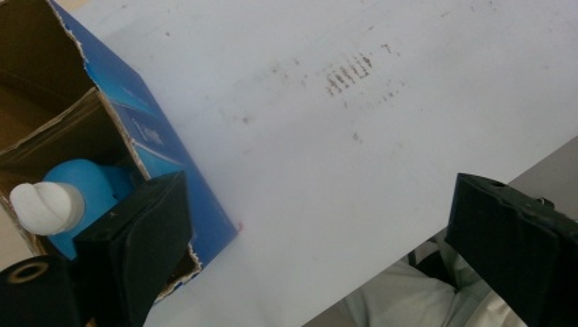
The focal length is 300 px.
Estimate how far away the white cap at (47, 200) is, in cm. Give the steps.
Real size ≈ 3.2 cm
Edge pixels: (47, 181), (47, 235)
Size in the image = 235 - 181 = 54 px
Distance = focal length × real size / size in the image = 300 × 3.2 / 54 = 17.8 cm
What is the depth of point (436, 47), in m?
0.40
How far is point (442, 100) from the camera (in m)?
0.40
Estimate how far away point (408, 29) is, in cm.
40.2
